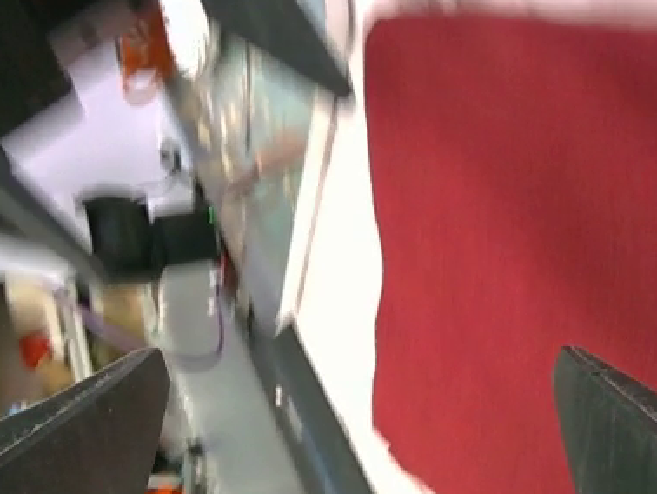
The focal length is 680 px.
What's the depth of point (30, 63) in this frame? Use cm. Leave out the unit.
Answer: 22.3
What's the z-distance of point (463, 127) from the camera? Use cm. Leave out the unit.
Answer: 28.6
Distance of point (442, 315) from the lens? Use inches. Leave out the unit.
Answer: 12.9
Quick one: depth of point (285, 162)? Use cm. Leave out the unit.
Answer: 48.5
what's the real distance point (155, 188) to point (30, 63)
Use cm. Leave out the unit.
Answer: 61.1
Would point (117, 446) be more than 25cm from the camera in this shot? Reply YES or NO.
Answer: NO
